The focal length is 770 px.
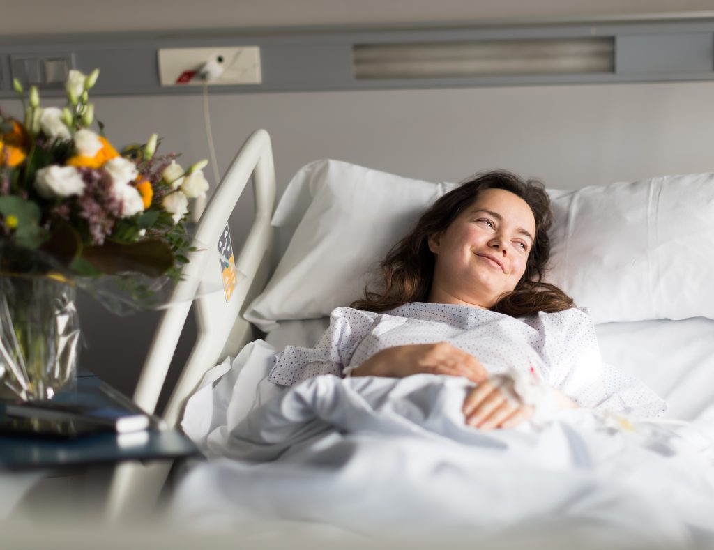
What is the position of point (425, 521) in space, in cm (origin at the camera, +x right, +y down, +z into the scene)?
(9, 33, 102)

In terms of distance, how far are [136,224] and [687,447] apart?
1012mm

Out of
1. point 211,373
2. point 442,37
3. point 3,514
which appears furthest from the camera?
point 442,37

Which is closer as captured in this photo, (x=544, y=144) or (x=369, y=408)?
(x=369, y=408)

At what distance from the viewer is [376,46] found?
7.93 feet

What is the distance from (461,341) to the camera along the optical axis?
1604mm

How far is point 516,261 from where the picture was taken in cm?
179

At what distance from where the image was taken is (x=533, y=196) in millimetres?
2004

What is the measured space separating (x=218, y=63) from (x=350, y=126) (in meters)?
0.46

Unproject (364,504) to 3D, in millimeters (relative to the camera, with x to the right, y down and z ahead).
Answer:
(10, 313, 1048)

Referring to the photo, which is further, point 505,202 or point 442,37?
point 442,37

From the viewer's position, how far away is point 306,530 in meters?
1.05

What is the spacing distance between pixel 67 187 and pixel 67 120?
137mm

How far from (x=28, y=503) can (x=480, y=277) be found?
104 centimetres

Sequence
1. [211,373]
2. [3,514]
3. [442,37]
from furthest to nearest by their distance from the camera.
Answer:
[442,37] → [211,373] → [3,514]

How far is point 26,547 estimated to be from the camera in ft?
2.21

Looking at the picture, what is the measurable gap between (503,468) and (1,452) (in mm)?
724

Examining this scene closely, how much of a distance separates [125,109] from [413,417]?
175cm

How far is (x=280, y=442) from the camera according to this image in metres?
1.36

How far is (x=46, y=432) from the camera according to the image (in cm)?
111

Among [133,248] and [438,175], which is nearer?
[133,248]

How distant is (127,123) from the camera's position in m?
2.58

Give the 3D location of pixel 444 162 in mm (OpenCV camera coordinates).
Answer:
(285, -366, 2504)
